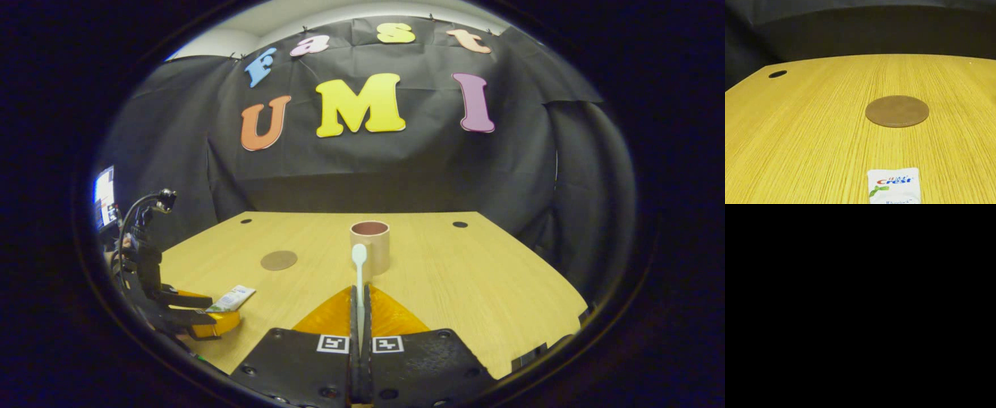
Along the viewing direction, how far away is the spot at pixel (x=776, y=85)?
Around 46.6 cm.
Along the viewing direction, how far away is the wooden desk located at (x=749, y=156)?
Around 23.2 cm.
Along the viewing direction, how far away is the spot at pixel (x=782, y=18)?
Around 56.6 cm.
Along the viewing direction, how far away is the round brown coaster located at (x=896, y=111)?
Around 28.6 cm.
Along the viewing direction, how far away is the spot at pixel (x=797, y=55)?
Around 63.8 cm.
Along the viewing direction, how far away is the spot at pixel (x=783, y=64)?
Around 65.0 cm.
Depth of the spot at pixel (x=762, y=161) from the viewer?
Around 22.1 cm.
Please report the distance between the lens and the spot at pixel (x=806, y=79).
Around 46.4 cm.
